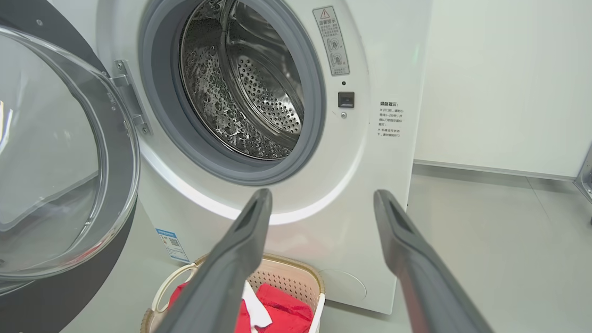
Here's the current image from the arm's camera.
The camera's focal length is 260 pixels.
(1) What is the distance between the camera and the surface at (201, 214)?
Solution: I'd say 20.6 inches.
(2) What's the depth to the surface at (211, 224)?
Solution: I'd say 20.8 inches.
(3) depth of the surface at (108, 306)
Solution: 23.4 inches, roughly.
(4) What's the z-distance of the surface at (510, 252) from the camera?
Solution: Approximately 24.1 inches.
(5) Estimate how far from the lens the surface at (567, 98) is.
Solution: Somewhere near 26.4 inches.
(6) Quick one: depth of the surface at (566, 158)?
Solution: The surface at (566, 158) sits about 29.2 inches away.
